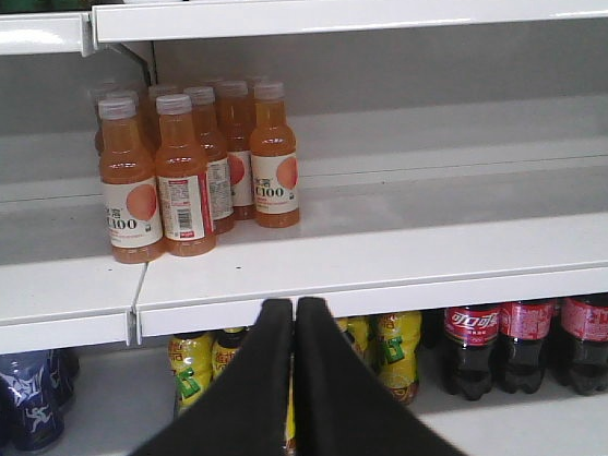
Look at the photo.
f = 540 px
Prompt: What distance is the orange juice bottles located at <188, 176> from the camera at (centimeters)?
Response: 64.5 cm from the camera.

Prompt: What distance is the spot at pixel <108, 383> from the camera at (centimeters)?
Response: 92.7 cm from the camera.

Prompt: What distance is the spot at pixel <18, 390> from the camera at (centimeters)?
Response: 74.8 cm from the camera.

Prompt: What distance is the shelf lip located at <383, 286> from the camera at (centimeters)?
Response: 60.6 cm from the camera.

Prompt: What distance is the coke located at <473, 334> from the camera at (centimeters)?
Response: 81.1 cm from the camera.

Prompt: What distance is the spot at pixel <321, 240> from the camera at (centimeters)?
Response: 71.7 cm from the camera.

